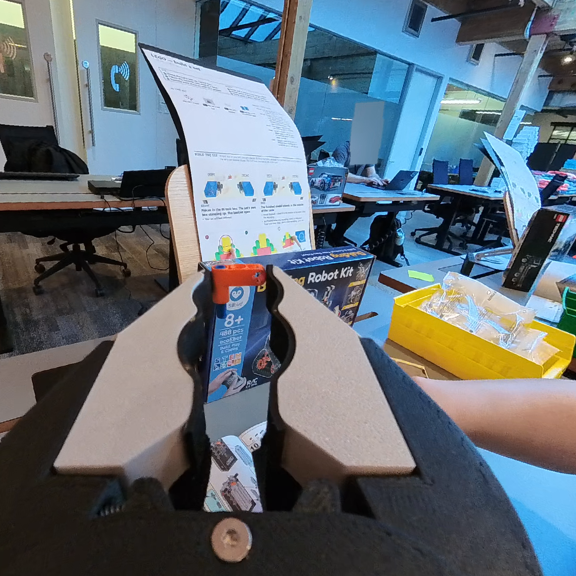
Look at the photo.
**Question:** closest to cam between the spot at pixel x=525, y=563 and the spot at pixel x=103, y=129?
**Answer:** the spot at pixel x=525, y=563

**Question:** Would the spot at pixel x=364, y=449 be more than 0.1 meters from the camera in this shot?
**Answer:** no

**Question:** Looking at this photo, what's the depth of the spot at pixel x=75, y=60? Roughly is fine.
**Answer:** 3.45 meters

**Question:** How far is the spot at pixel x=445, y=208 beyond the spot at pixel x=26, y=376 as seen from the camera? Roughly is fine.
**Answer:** 4.37 meters

